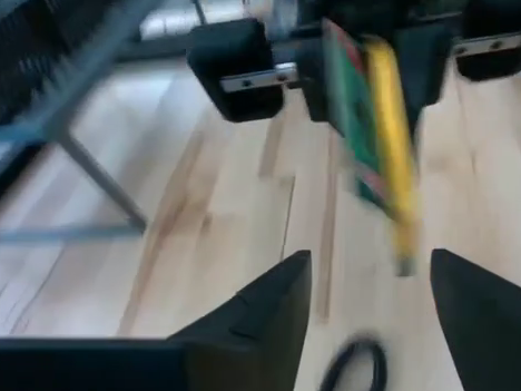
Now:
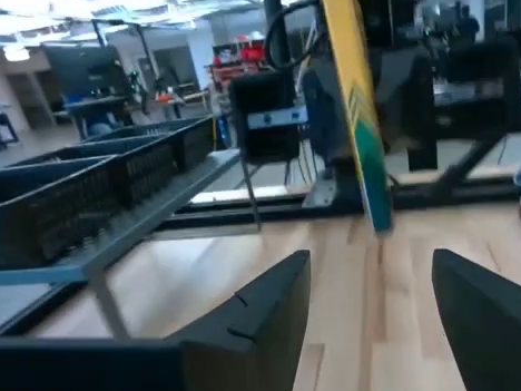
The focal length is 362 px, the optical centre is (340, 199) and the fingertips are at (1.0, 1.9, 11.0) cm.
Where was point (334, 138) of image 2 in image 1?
out of view
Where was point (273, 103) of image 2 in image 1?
out of view
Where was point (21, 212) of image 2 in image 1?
out of view
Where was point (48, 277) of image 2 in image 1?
[7, 136]
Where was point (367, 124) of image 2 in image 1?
out of view
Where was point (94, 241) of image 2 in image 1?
[41, 96]
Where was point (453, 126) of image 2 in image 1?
out of view
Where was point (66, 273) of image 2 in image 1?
[24, 131]
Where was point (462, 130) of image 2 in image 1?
out of view
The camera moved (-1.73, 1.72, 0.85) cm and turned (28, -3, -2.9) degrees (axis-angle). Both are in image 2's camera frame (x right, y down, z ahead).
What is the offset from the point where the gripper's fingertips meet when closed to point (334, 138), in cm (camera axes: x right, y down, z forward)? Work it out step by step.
Same point in image 1: out of view, so can't triangulate
Depth ≈ 20.8 cm
Right of the camera = (x − centre x) × depth ÷ focal length = (334 − 340) × 20.8 ÷ 362 = -0.3 cm
Down from the camera = (y − centre y) × depth ÷ focal length = (138 − 199) × 20.8 ÷ 362 = -3.5 cm
From the fingertips = (right, down, depth) − fingertips = (-0.3, -3.5, 20.8) − (1.0, 1.9, 11.0) = (-1.3, -5.4, 9.8) cm
Is that point where the fingertips would close? no
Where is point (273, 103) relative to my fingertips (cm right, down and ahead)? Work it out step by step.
Same point in image 1: out of view, so can't triangulate
Depth ≈ 24.1 cm
Right of the camera = (x − centre x) × depth ÷ focal length = (273 − 340) × 24.1 ÷ 362 = -4.5 cm
Down from the camera = (y − centre y) × depth ÷ focal length = (103 − 199) × 24.1 ÷ 362 = -6.4 cm
From the fingertips = (right, down, depth) − fingertips = (-4.5, -6.4, 24.1) − (1.0, 1.9, 11.0) = (-5.5, -8.3, 13.1) cm
Is that point where the fingertips would close? no
